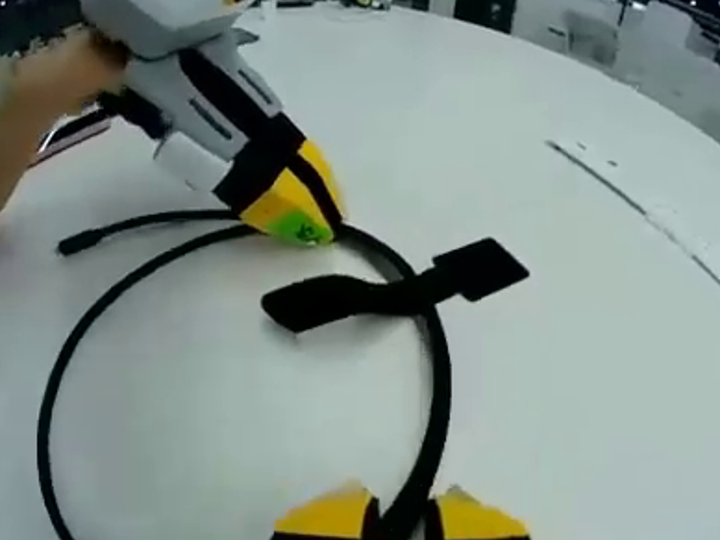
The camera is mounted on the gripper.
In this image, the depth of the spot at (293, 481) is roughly 119 millimeters.
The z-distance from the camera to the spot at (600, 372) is 151 millimeters.
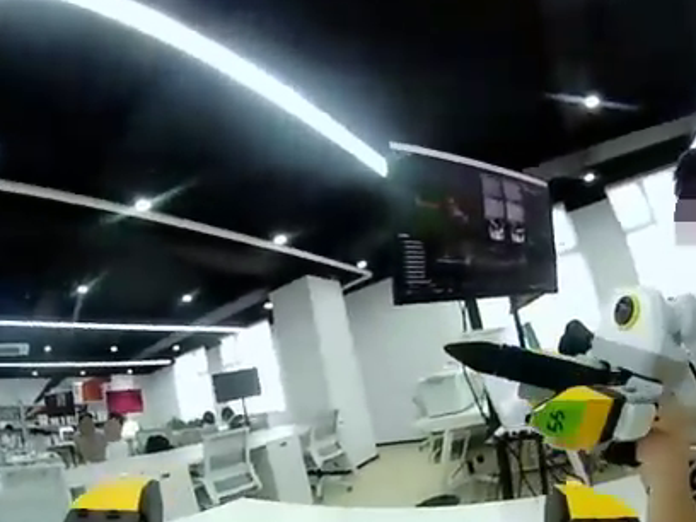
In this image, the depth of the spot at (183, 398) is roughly 5768 millimeters.
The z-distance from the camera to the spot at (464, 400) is 2159 millimeters.
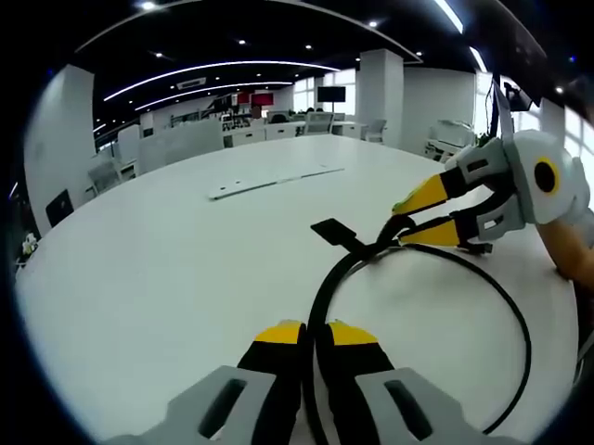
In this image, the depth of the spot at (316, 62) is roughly 3990 millimeters.
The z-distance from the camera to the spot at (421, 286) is 147 millimeters.
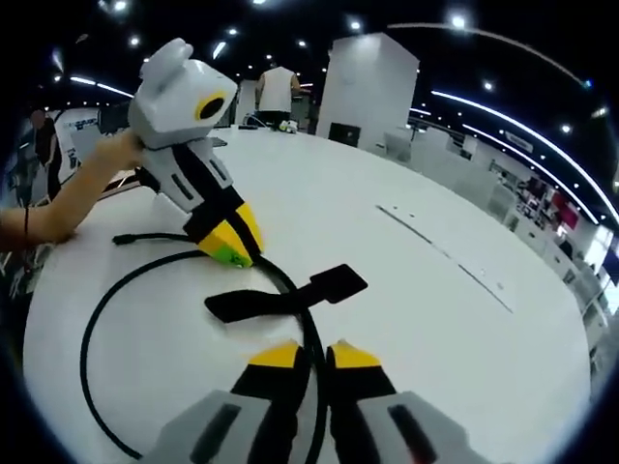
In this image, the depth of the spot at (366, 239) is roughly 247 millimeters.
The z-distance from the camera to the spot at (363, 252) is 223 millimeters.
